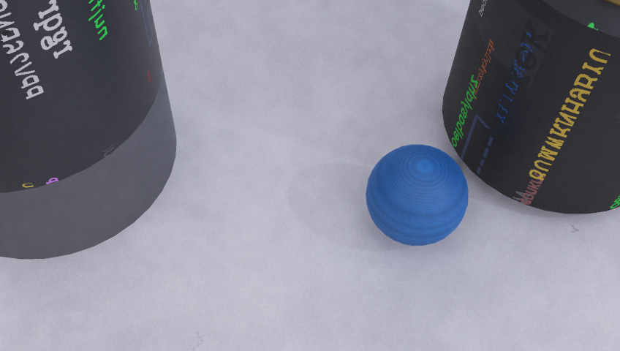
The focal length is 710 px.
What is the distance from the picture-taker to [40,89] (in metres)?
0.18

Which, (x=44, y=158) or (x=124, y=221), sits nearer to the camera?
(x=44, y=158)

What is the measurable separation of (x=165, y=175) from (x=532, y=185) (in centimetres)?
12.5

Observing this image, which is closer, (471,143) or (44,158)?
(44,158)

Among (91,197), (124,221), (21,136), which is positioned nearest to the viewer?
(21,136)

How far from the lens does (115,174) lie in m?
0.22

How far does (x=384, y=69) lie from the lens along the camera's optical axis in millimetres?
287

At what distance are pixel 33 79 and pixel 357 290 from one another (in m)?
0.12

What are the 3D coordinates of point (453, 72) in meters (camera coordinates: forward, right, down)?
(0.250, 0.050, -0.036)

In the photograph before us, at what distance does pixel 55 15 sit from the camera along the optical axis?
16.4 centimetres

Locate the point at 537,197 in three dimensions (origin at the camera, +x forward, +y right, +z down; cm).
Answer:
(24.0, 7.6, 0.7)

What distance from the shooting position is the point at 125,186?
22.7cm

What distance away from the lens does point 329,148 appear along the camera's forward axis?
264 millimetres

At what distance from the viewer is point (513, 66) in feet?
0.68

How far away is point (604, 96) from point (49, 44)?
14.5cm

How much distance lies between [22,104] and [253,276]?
0.09m

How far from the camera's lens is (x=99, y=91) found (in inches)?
7.53

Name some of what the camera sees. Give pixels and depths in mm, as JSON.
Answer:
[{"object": "ball", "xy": [417, 194], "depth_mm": 217}]
